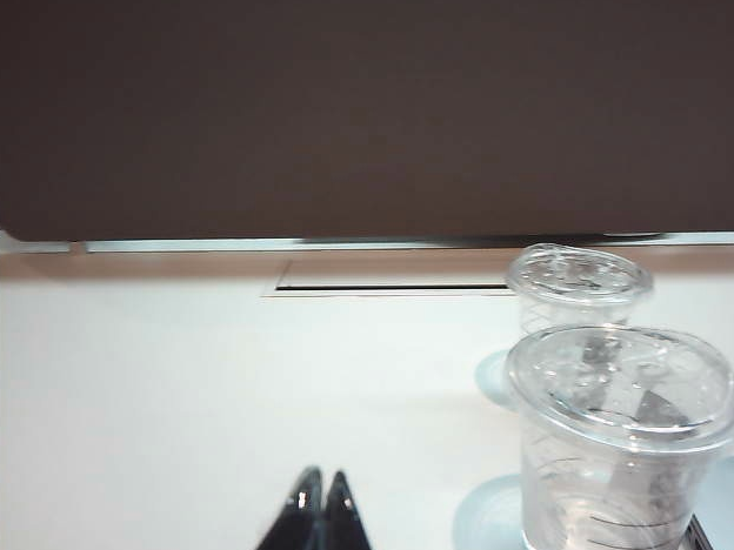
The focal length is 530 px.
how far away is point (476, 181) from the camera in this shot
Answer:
689 mm
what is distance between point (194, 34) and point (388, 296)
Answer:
381 mm
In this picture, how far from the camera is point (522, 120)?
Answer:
650 mm
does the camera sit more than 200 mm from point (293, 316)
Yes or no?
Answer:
Yes
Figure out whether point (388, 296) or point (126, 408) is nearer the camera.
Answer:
Point (126, 408)
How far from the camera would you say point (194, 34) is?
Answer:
632 mm
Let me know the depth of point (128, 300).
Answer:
640 mm
